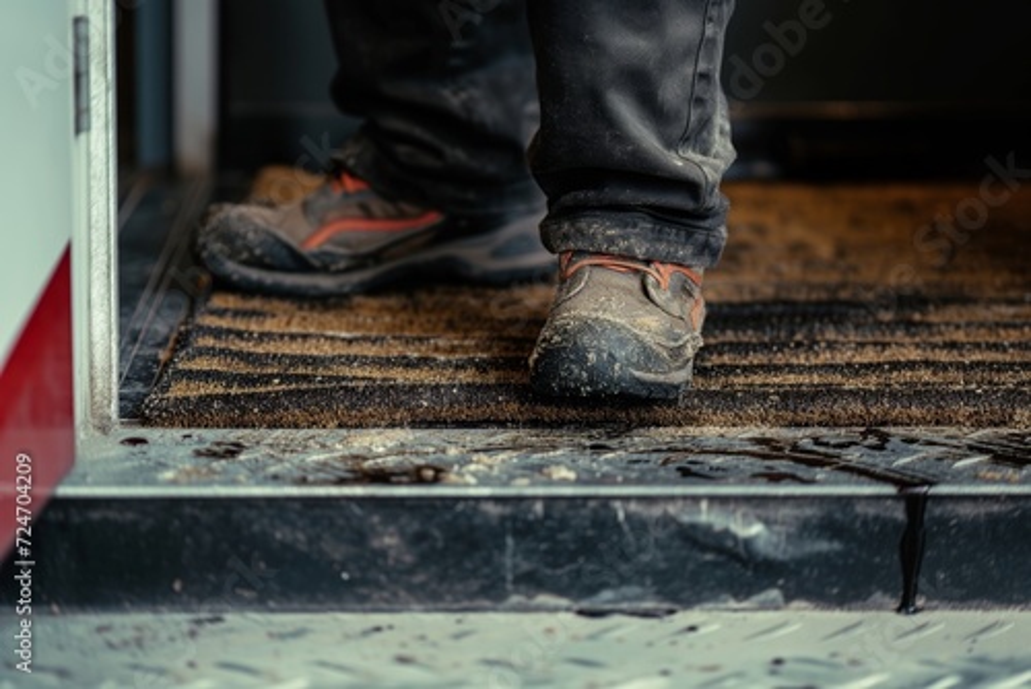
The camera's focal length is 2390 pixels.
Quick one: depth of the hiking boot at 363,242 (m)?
1.88 meters
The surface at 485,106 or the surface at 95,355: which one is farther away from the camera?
the surface at 485,106
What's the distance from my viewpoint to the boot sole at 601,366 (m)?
1.55 meters
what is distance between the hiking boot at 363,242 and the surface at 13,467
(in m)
0.54 meters
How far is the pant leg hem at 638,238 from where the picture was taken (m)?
1.61 meters
